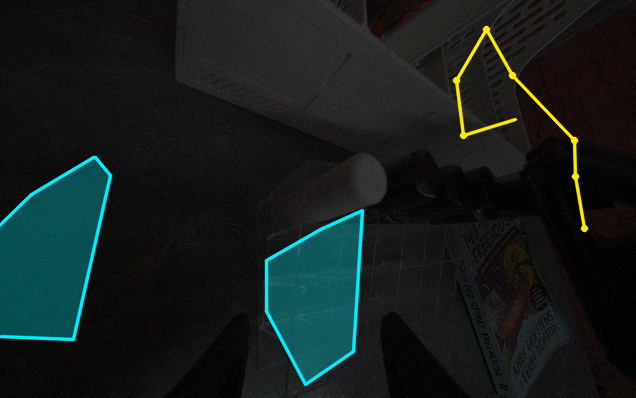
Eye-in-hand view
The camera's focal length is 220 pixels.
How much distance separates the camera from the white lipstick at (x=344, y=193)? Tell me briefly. The white lipstick at (x=344, y=193) sits 8.1cm from the camera.
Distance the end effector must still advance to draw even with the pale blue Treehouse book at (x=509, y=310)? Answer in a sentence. The pale blue Treehouse book at (x=509, y=310) lies ahead of the gripper tips, along the gripper axis, by 11.7cm.
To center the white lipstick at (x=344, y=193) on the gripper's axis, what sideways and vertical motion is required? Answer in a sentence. The end effector points straight at the white lipstick at (x=344, y=193) after shifting 1.0cm right and 5.3cm up.
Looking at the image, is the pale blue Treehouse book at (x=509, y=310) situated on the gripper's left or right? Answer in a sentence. Aligning the TCP with the pale blue Treehouse book at (x=509, y=310) requires a shift to the right.
